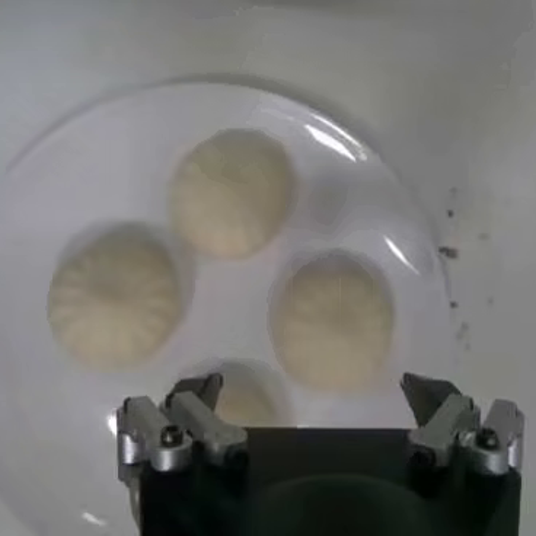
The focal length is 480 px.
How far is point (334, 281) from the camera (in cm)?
31.7
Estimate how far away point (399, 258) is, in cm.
31.6
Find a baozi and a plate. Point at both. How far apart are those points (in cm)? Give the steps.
Baozi: at (232, 174), depth: about 31.1 cm
Plate: at (9, 382), depth: about 28.8 cm
Offset in the image plane: about 18.7 cm
Depth offset = 31.1 - 28.8 = 2.3 cm
Total distance = sqrt(offset in the image plane^2 + depth offset^2) = sqrt(18.7^2 + 2.3^2) = 18.8 cm
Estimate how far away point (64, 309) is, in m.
0.295
